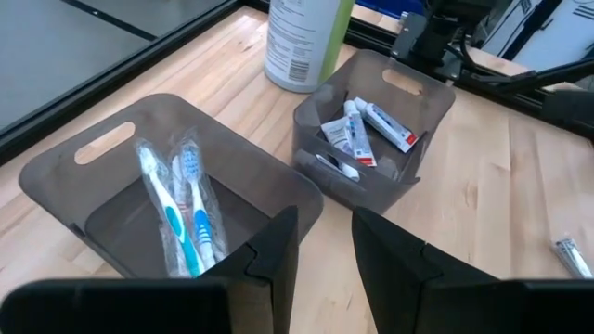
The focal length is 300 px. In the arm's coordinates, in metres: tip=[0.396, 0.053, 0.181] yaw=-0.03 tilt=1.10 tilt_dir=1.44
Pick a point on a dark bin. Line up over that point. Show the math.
Dark bin: at (418, 102)
Spot straight below the gripper: below the picture
Offset right in the picture ~ 0.177 m
Offset up in the picture ~ 0.286 m
Picture right, in the arm's axes = (cos(yaw), sin(yaw)) = (cos(-0.03), sin(-0.03)) = (1.000, -0.030)
Picture up, in the arm's axes = (-sin(yaw), cos(yaw)) = (0.030, 1.000)
Move = offset right * picture right + offset up * picture up = 0.177 * (1.000, -0.030) + 0.286 * (0.030, 1.000) = (0.186, 0.281) m
New position = tip + move = (0.396, 0.053) + (0.186, 0.281) = (0.582, 0.334) m
Distance to move = sqrt(0.186**2 + 0.281**2) = 0.337 m
Lined up before moving (within 0.02 m)? 0.337 >= 0.02, so no
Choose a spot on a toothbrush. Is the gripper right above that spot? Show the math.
Toothbrush: at (149, 163)
Spot straight below the gripper: below the picture
Offset right in the picture ~ -0.125 m
Offset up in the picture ~ 0.128 m
Picture right, in the arm's axes = (cos(yaw), sin(yaw)) = (cos(-0.03), sin(-0.03)) = (1.000, -0.030)
Picture up, in the arm's axes = (-sin(yaw), cos(yaw)) = (0.030, 1.000)
Move = offset right * picture right + offset up * picture up = -0.125 * (1.000, -0.030) + 0.128 * (0.030, 1.000) = (-0.121, 0.132) m
New position = tip + move = (0.396, 0.053) + (-0.121, 0.132) = (0.275, 0.185) m
Distance to move = sqrt((-0.121)**2 + 0.132**2) = 0.179 m
Lined up (within 0.02 m)? 0.179 >= 0.02, so no
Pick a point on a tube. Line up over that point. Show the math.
Tube: at (396, 134)
Spot straight below the gripper: below the picture
Offset right in the picture ~ 0.150 m
Offset up in the picture ~ 0.249 m
Picture right, in the arm's axes = (cos(yaw), sin(yaw)) = (cos(-0.03), sin(-0.03)) = (1.000, -0.030)
Picture up, in the arm's axes = (-sin(yaw), cos(yaw)) = (0.030, 1.000)
Move = offset right * picture right + offset up * picture up = 0.150 * (1.000, -0.030) + 0.249 * (0.030, 1.000) = (0.157, 0.244) m
New position = tip + move = (0.396, 0.053) + (0.157, 0.244) = (0.553, 0.297) m
Distance to move = sqrt(0.157**2 + 0.244**2) = 0.290 m
Lined up before moving (within 0.02 m)? 0.290 >= 0.02, so no
